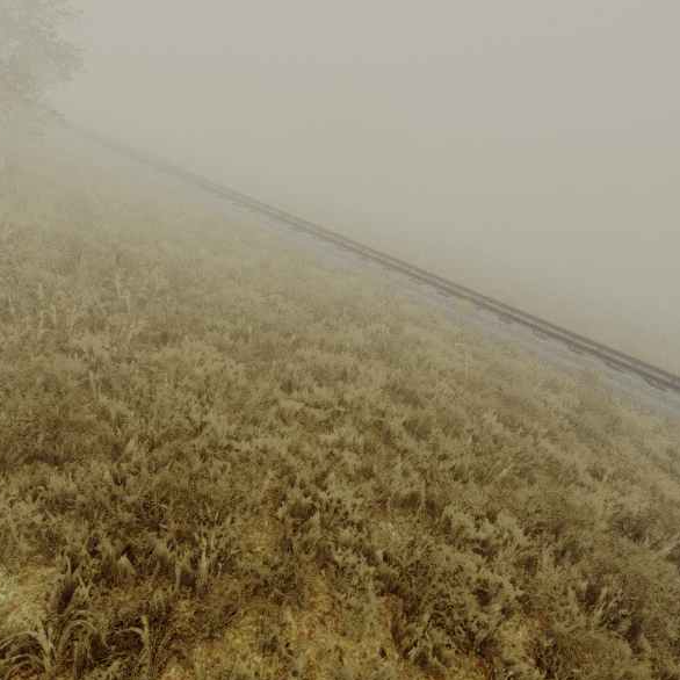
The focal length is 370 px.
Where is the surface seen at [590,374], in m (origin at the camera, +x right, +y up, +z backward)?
(6.55, -0.88, -9.87)

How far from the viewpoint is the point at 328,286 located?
10.8m

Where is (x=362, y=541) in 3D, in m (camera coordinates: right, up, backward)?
(0.21, -1.90, -3.56)

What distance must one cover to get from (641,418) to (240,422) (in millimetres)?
8346

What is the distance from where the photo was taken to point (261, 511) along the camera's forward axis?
3.57m

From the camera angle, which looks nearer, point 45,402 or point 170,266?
point 45,402

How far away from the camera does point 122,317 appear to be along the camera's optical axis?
5216mm

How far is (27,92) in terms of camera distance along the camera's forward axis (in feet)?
37.1

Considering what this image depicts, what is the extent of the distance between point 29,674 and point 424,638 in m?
2.73

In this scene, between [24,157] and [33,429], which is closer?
[33,429]

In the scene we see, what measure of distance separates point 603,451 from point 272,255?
9.92 meters

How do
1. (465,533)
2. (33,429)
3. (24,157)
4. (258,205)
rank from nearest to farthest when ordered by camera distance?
(33,429)
(465,533)
(24,157)
(258,205)

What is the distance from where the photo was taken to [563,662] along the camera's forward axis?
3223mm

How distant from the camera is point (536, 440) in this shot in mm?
6239

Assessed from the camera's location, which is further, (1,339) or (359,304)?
(359,304)

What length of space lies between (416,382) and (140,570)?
481cm

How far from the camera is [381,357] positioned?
817cm

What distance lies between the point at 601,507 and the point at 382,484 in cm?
301

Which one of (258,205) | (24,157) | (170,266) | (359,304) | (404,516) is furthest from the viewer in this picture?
(258,205)

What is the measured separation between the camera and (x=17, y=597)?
2.57m

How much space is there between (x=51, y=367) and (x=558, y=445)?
24.1 feet

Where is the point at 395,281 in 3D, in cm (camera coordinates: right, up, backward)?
(190, 205, -1288)

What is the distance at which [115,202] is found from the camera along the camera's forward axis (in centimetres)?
1033
